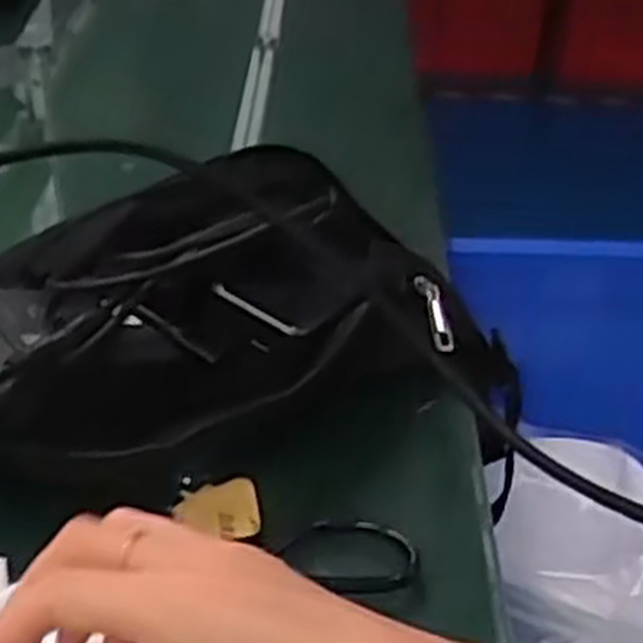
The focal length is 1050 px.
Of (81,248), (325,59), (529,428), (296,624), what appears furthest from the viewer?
(325,59)

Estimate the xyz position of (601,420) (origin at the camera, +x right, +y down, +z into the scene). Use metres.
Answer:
(0.232, 0.082, 0.879)

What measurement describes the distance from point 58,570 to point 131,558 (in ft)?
0.07

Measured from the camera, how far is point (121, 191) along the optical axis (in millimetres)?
1502

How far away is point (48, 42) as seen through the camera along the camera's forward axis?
4.255 feet

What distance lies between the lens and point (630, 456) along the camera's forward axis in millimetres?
823

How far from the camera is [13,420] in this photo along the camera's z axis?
443mm

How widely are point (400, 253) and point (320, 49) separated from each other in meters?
1.29

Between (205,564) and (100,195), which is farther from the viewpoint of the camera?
(100,195)

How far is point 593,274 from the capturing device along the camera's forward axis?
2.639 feet

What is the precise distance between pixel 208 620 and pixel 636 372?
24.90 inches

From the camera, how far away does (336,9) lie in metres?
1.62

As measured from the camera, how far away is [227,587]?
0.30m

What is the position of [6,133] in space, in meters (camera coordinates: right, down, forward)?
(-0.428, -0.256, 1.423)

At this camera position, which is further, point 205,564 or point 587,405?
point 587,405

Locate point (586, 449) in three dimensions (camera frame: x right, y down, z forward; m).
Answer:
(0.206, 0.099, 0.826)

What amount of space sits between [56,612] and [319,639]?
76 mm

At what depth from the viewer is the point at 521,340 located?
834mm

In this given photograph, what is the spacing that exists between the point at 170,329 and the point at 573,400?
47.1 centimetres

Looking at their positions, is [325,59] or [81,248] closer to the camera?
[81,248]

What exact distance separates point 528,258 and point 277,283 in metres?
0.37

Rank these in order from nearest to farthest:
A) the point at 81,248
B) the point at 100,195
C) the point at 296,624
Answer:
the point at 296,624 → the point at 81,248 → the point at 100,195

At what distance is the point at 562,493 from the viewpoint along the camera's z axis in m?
0.78
